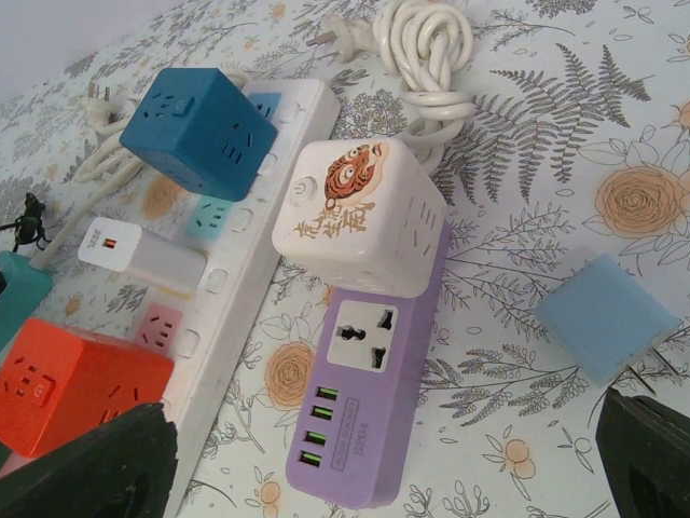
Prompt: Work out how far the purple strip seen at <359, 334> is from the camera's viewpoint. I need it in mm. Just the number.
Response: 236

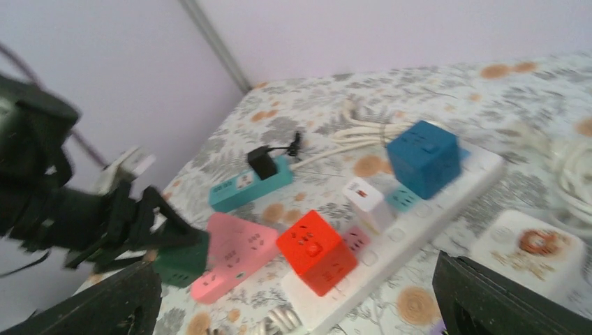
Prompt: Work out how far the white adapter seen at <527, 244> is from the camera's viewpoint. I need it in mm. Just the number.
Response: 225

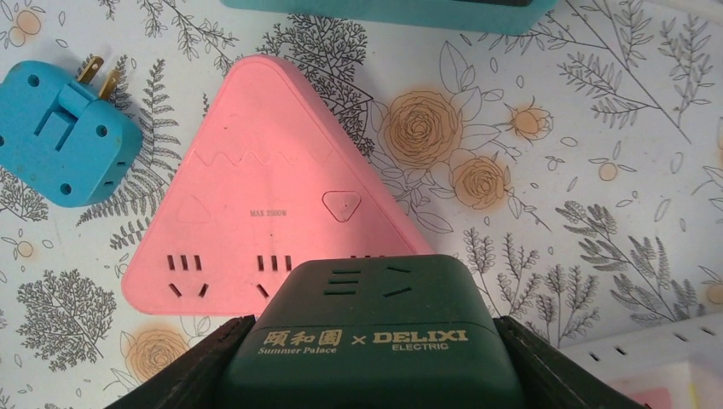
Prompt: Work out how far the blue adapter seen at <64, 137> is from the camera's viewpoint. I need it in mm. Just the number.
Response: 183

